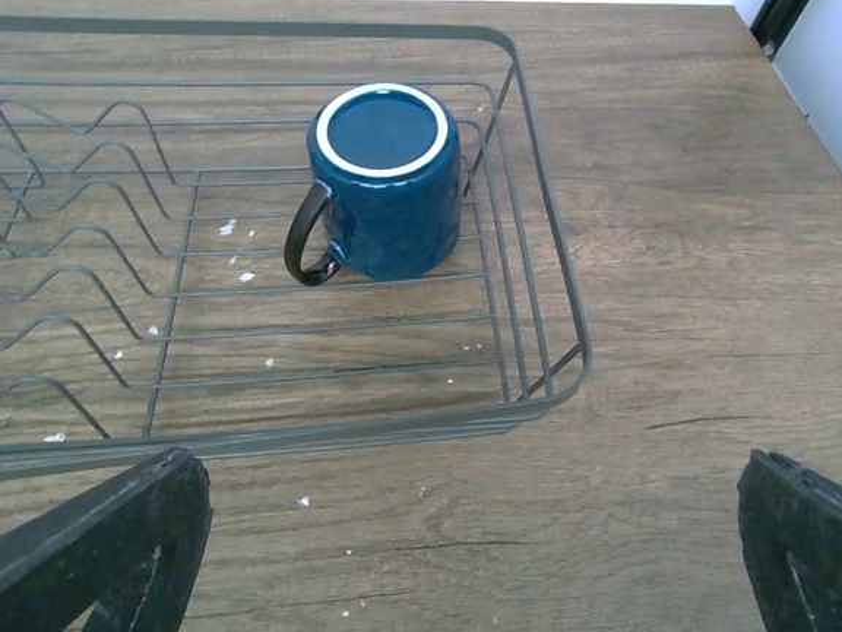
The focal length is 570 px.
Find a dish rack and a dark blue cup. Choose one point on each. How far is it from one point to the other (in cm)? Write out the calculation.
Dish rack: pixel (161, 331), depth ≈ 34.8 cm
Dark blue cup: pixel (385, 152), depth ≈ 30.2 cm
Difference in the image plane ≈ 17.5 cm
Depth difference = 34.8 - 30.2 = 4.6 cm
Distance = √(difference in the image plane² + depth difference²) = √(17.5² + 4.6²) = 18.1 cm
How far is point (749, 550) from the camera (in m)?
0.091
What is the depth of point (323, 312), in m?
0.366
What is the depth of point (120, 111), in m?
0.451
